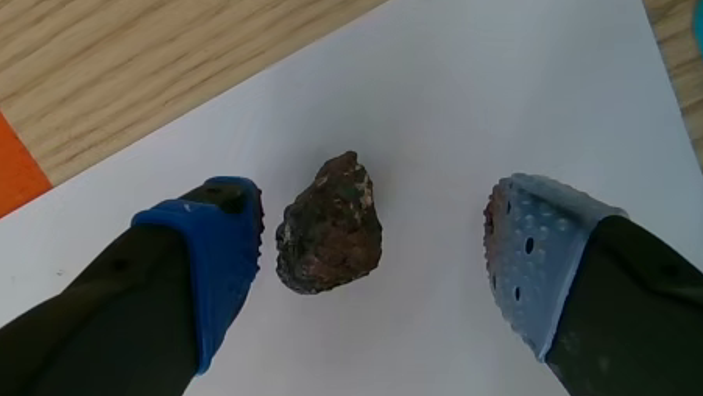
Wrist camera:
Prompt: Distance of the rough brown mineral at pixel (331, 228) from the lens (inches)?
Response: ~4.3 inches.

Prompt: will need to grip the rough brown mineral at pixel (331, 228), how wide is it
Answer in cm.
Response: ~2.0 centimetres.

